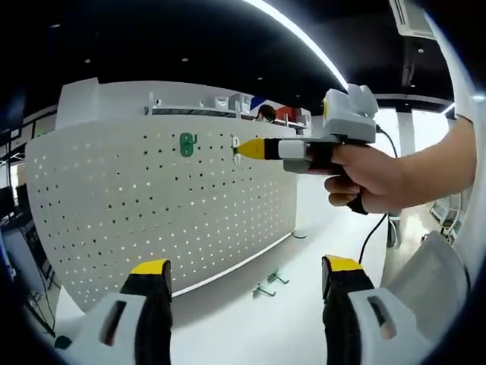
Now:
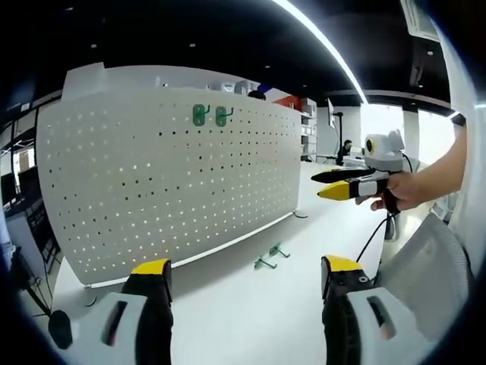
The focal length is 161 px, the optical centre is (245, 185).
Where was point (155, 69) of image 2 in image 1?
[148, 85]
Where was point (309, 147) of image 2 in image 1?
hidden
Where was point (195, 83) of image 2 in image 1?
[189, 98]
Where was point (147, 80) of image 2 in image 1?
[141, 97]
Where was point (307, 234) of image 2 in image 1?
[306, 256]
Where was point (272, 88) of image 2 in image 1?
[266, 100]
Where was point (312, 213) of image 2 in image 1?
[310, 232]
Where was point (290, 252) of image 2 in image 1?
[289, 277]
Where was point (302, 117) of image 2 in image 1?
[297, 128]
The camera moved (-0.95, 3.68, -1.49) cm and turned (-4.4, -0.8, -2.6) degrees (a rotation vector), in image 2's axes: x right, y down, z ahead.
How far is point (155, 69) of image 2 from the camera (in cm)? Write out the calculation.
In image 1: (148, 85)
Lens distortion: too large to triangulate
Estimated depth ≈ 188.1 cm
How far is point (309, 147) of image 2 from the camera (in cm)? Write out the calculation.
In image 1: hidden, so can't triangulate
Estimated depth ≈ 422.1 cm
